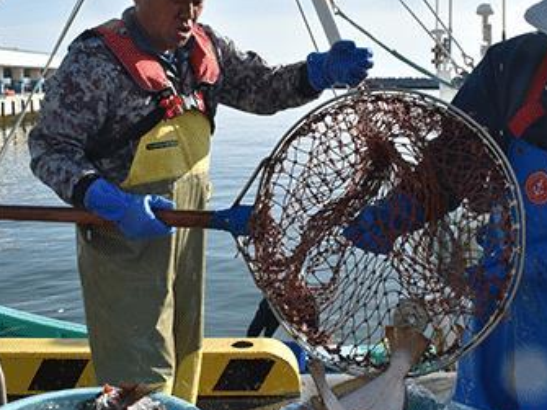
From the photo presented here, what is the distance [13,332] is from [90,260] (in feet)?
17.1

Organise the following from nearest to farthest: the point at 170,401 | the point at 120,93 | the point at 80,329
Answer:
the point at 170,401 → the point at 120,93 → the point at 80,329

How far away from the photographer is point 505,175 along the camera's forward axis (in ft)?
7.41

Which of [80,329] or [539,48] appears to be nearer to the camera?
[539,48]

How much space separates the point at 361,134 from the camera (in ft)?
8.15

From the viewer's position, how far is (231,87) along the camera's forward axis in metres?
3.32

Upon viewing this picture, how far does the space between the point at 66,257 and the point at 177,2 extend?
15.7 meters

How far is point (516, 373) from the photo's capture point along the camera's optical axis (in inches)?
104

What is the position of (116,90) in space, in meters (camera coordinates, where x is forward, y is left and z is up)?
(2.84, 0.57, 0.42)

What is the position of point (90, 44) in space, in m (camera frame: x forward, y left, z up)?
(2.90, 0.68, 0.59)

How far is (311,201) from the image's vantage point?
2.61 meters

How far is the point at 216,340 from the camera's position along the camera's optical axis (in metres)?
5.22

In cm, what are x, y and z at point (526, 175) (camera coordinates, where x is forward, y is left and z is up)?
(257, -83, 10)

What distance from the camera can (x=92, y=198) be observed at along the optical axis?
2649 mm

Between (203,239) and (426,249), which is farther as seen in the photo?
(203,239)

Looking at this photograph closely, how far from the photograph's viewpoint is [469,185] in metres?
2.45

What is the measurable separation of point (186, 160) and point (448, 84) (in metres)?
1.37

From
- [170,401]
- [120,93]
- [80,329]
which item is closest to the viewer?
[170,401]

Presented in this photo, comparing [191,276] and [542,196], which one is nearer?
[542,196]

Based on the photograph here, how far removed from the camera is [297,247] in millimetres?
2497

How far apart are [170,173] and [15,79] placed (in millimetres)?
81094

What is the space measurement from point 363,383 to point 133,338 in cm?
110

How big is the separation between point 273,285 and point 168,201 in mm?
569
